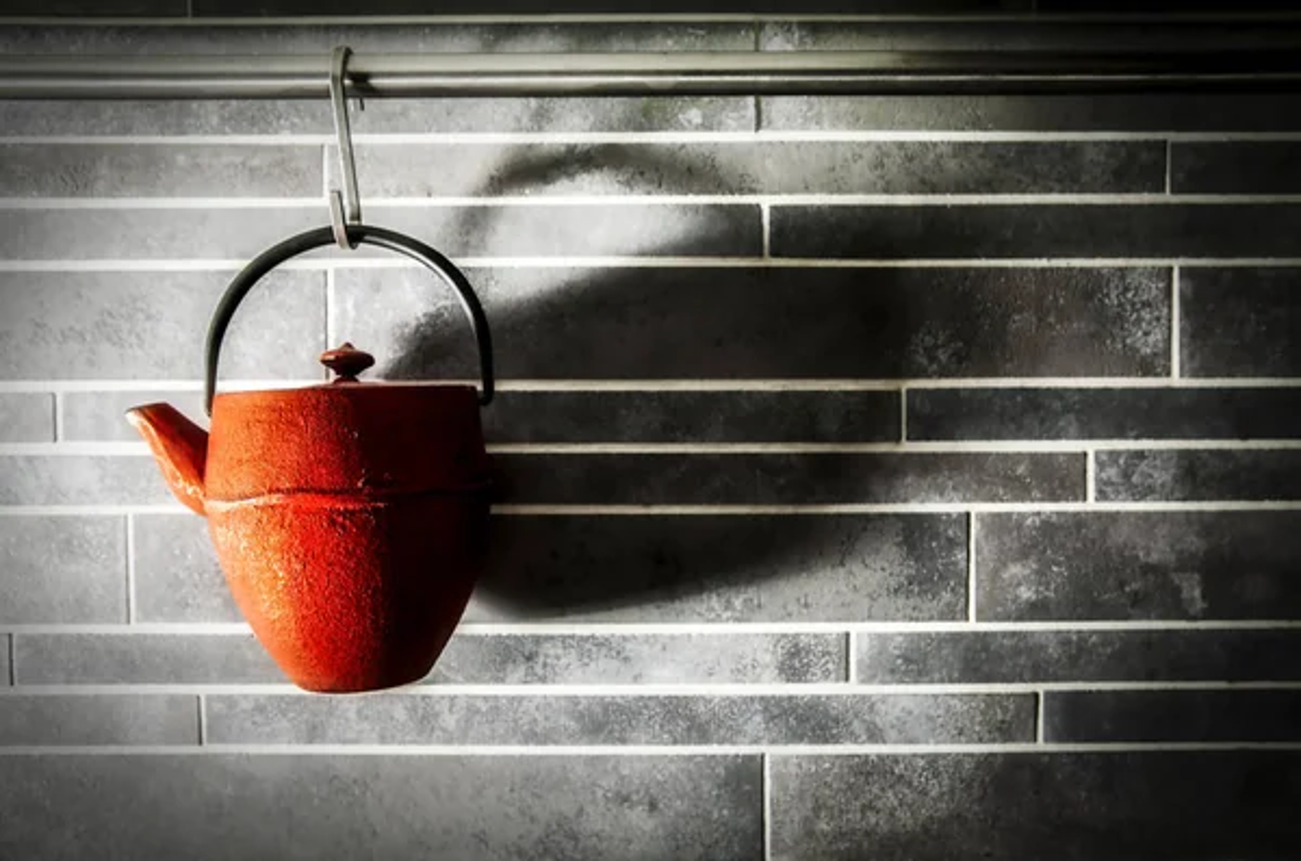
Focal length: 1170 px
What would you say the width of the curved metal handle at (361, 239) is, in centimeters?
It measures about 11.8 cm.
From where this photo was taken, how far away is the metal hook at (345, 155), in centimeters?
Looks like 51.4 cm.
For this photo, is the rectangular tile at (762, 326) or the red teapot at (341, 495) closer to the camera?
Going with the red teapot.
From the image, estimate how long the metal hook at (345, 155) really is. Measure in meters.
Around 0.091 m long.
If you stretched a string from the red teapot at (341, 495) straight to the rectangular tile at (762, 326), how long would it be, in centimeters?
approx 24.1 cm
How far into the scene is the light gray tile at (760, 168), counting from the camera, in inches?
24.4 in or so.
